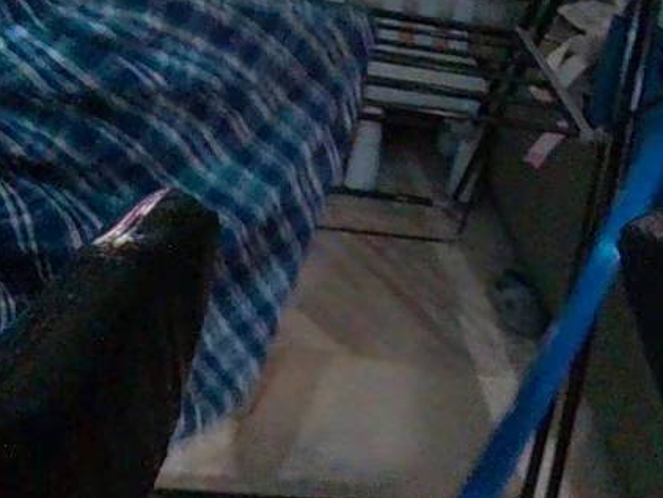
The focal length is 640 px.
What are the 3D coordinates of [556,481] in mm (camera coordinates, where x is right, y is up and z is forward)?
(268, -276, 756)

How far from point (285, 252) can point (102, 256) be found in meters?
0.170

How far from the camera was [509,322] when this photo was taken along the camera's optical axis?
106.8 cm

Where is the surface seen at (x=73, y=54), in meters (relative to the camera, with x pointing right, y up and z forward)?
(-0.075, 0.057, 0.187)

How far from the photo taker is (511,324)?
106.8 cm

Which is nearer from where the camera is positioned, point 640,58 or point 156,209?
point 156,209

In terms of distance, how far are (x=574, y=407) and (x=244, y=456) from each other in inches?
16.46

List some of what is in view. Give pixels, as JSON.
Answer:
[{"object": "blue hanger bar", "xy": [619, 203]}]

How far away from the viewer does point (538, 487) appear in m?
0.792

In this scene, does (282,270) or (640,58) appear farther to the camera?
(640,58)

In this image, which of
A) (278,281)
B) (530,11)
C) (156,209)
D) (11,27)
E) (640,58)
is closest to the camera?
(156,209)

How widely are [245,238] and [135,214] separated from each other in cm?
13.5

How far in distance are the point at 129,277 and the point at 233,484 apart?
2.634ft

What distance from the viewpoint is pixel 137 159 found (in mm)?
200

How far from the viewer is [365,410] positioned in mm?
912

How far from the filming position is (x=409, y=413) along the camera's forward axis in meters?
0.912

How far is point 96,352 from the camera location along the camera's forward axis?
0.214 feet

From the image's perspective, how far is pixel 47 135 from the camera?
178mm
